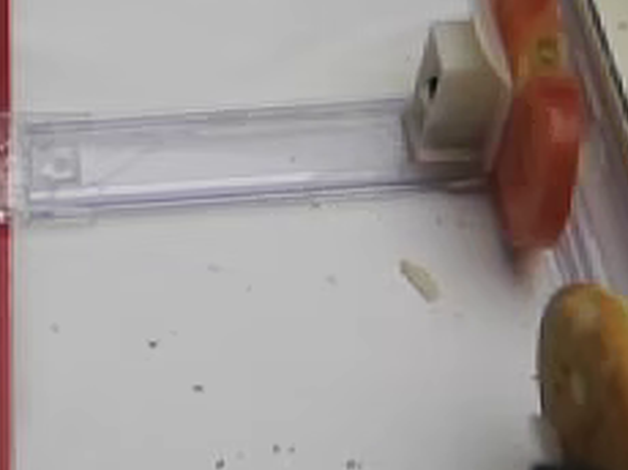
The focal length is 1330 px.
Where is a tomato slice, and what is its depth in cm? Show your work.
Position in the image: (536, 168)
Endpoints: (524, 248), (545, 77)
Size in pixels = sqrt((545 - 524)**2 + (248 - 77)**2) = 172 px
Real size ~ 4.6 cm
Depth = focal length * real size / size in pixels = 1330 * 4.6 / 172 = 35.6 cm
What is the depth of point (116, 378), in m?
0.368
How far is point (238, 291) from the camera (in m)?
0.381
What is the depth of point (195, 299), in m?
0.381
